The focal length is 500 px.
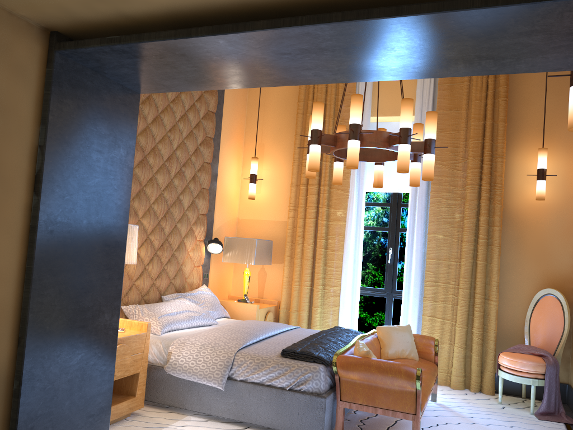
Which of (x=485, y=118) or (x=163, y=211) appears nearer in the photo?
(x=163, y=211)

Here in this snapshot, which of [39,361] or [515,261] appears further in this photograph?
[515,261]

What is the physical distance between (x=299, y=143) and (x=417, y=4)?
14.9 ft

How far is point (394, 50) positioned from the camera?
1.87 metres

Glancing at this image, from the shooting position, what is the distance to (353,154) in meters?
3.53

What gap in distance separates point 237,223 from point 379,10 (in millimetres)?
5037

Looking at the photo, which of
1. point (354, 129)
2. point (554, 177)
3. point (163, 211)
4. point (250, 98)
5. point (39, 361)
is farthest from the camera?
point (250, 98)

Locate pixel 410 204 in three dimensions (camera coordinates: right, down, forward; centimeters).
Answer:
(141, -24, 563)

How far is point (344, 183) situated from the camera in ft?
19.3

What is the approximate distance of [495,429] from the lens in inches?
159

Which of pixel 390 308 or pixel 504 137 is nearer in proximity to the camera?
pixel 504 137

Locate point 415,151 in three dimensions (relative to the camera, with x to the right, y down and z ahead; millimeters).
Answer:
(1006, -577, 3869)

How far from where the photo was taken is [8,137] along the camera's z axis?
79.0 inches

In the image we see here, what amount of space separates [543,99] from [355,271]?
2.76 meters

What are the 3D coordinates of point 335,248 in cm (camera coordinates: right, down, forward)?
(58, 27, 586)

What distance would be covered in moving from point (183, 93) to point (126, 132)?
2.64 meters

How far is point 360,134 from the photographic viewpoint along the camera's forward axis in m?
3.56

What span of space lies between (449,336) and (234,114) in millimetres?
3682

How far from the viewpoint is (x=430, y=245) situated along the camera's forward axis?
18.0 ft

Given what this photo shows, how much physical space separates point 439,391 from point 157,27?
14.6 ft

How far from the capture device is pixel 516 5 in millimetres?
1483

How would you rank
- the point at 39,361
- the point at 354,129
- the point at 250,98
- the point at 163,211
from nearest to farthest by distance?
the point at 39,361 < the point at 354,129 < the point at 163,211 < the point at 250,98

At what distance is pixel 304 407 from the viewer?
3464 millimetres
